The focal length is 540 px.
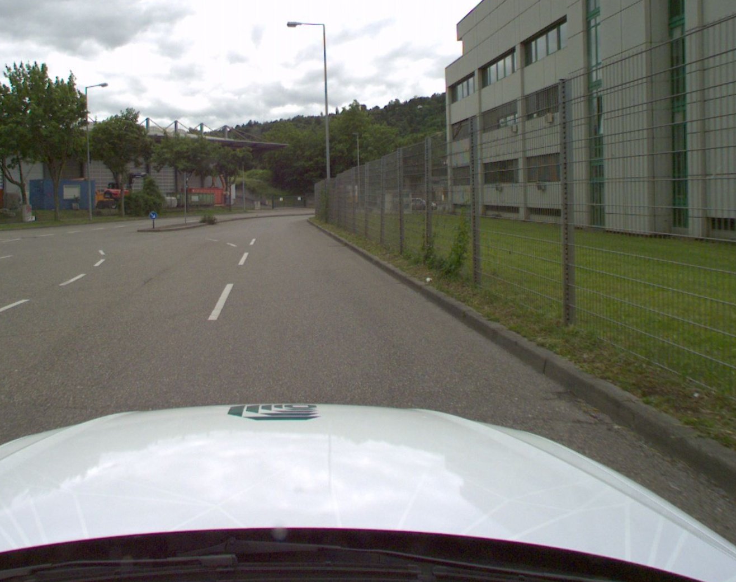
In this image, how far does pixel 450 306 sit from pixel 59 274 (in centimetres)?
791

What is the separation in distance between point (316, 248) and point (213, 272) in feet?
18.8

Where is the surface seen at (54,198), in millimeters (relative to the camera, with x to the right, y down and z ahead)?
(-30159, -8365, 47243)

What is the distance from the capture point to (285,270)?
1144cm

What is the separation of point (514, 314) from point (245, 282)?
4.98m

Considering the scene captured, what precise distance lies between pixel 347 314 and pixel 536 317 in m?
2.29

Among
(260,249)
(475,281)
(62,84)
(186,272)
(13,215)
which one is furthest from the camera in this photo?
(13,215)

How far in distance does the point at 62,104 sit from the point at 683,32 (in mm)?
42217

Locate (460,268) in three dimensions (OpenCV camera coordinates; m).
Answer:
(1.41, -0.40, 9.28)

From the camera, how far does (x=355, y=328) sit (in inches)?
262

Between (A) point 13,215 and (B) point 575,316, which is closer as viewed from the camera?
(B) point 575,316

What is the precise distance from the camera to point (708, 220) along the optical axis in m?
23.6

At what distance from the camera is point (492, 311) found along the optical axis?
6.95 m

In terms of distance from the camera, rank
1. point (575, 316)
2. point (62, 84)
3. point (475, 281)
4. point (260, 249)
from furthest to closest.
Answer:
point (62, 84) → point (260, 249) → point (475, 281) → point (575, 316)

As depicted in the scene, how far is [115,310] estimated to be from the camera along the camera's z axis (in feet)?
23.7

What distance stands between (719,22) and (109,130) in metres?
48.1

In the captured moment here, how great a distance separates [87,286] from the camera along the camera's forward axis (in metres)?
8.95

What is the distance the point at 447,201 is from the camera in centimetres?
952

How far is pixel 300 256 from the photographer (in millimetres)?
14355

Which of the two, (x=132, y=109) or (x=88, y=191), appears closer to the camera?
(x=132, y=109)

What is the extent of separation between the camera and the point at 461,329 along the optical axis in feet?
22.2

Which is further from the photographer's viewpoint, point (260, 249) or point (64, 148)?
point (64, 148)

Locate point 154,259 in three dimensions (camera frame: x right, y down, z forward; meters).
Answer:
(-5.54, -0.74, 13.37)
